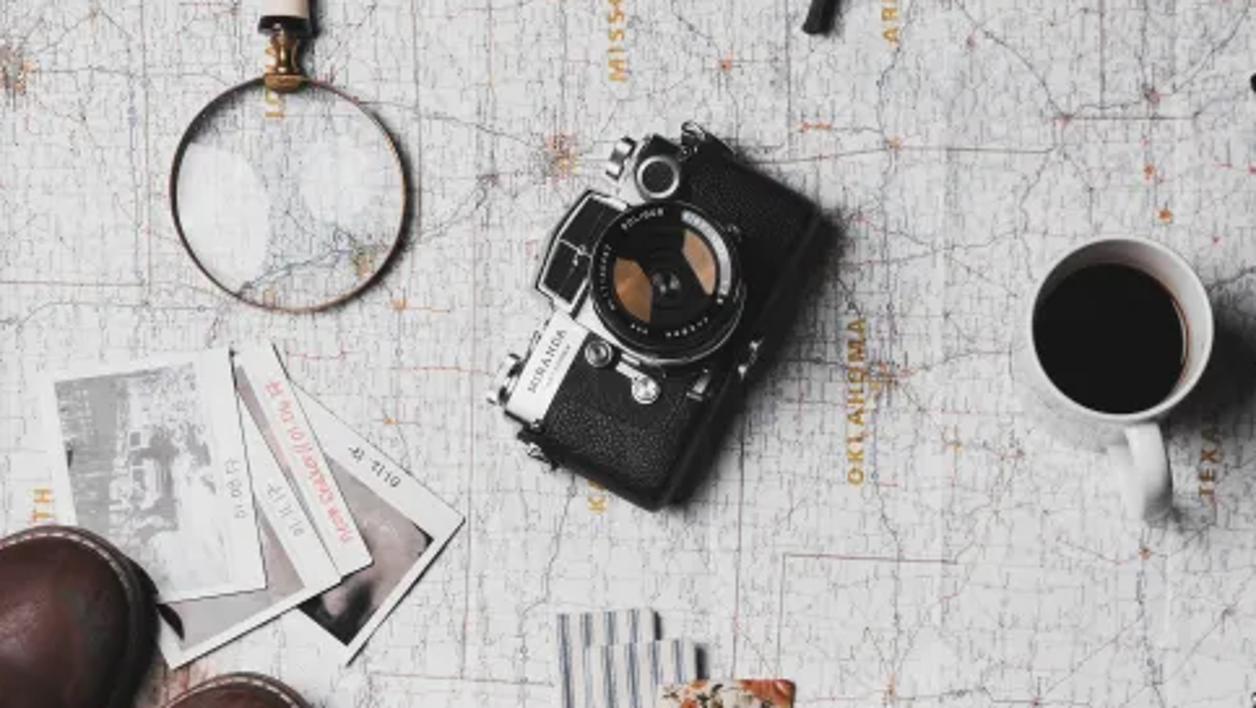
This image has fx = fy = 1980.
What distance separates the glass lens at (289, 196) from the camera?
Maybe 860 mm.
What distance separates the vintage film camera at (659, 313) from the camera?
Maybe 799 mm.
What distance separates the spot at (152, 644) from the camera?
Maybe 863 mm.
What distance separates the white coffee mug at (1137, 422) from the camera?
Maybe 775 mm.
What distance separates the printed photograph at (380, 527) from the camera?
Maybe 855 mm.
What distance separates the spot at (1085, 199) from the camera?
Maybe 854 mm.
